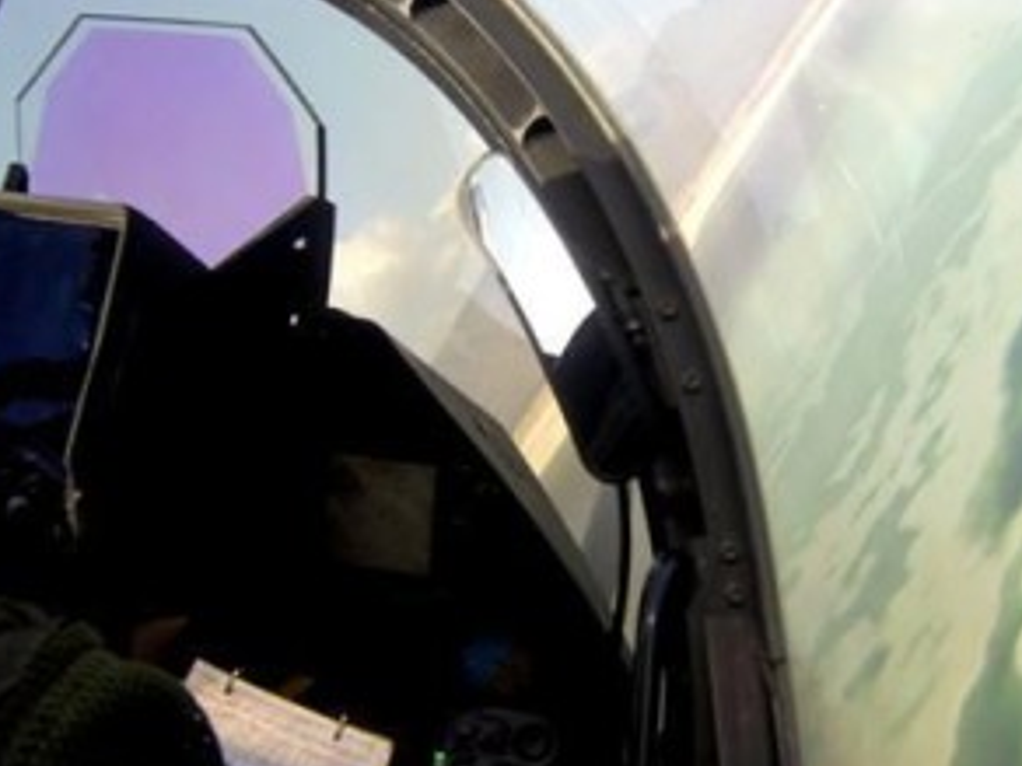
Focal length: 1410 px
depth to the cockpit display screen near (19, 302): 84.8 centimeters
depth of the rearview mirror: 82.7 centimeters
